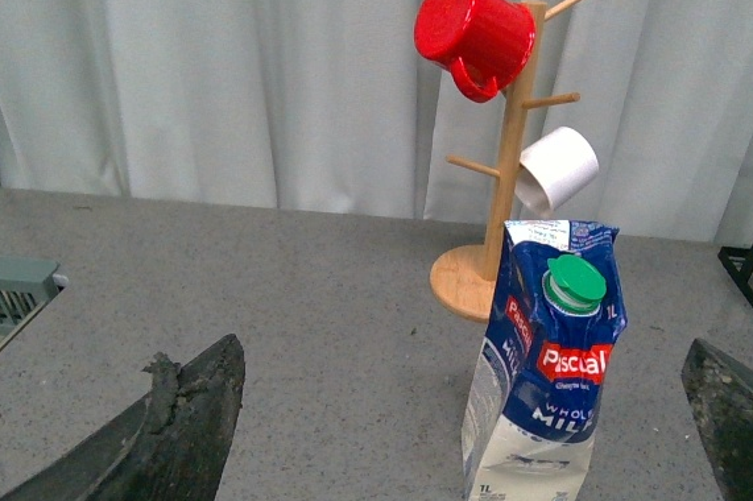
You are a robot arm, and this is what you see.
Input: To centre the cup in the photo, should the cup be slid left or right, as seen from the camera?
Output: left
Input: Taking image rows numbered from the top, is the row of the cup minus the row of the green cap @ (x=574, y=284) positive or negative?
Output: negative
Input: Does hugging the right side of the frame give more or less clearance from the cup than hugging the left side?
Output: less
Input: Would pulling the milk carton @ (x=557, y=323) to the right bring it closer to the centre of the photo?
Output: no
